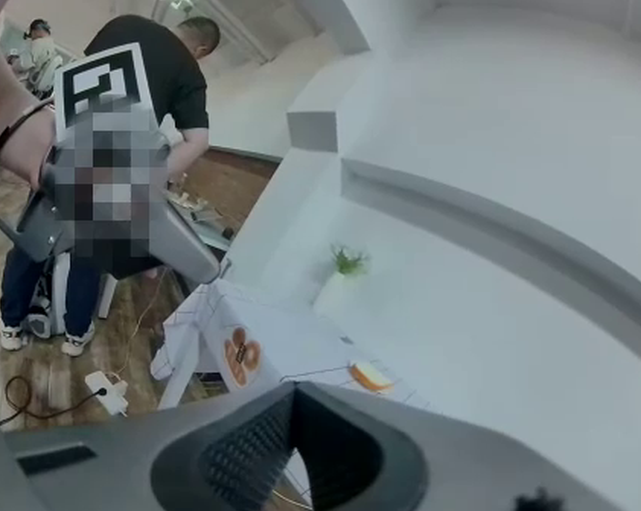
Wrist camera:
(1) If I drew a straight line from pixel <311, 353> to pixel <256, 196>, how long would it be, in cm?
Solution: 147.5
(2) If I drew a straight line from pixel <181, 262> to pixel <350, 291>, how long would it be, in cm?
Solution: 95.9
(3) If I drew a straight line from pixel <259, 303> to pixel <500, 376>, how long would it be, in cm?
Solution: 87.7
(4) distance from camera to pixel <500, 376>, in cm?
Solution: 64.4
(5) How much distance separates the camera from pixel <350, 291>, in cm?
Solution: 106.7
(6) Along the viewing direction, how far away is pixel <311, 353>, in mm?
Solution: 600
